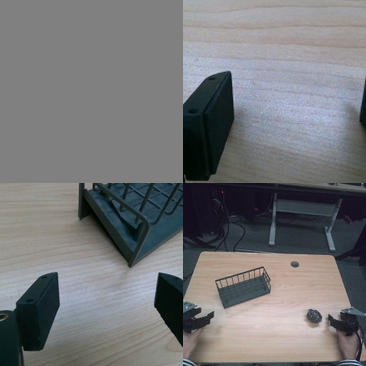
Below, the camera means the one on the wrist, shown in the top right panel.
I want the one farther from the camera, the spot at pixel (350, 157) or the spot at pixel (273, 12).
The spot at pixel (273, 12) is the more distant one.

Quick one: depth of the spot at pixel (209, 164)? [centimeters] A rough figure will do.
It's roughly 7 centimetres from the lens.

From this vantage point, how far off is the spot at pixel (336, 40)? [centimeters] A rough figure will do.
The spot at pixel (336, 40) sits about 13 centimetres away.

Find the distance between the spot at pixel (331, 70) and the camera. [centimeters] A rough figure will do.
That's 12 centimetres.

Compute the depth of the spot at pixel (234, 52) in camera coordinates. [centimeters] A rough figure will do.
Around 13 centimetres.

